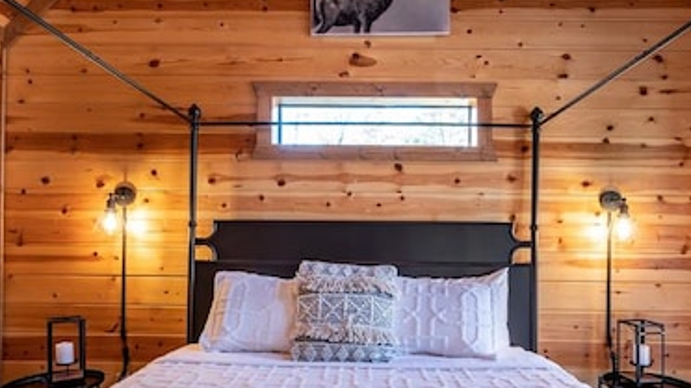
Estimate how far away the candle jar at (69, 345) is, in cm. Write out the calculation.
Edges: (65, 315), (66, 382)
Physical span ~ 35.3 cm
Span in the image = sqrt((66 - 65)**2 + (382 - 315)**2) = 67 px
Focal length ~ 530 px
Distance = focal length * physical span / span in the image = 530 * 35.3 / 67 = 279.2 cm
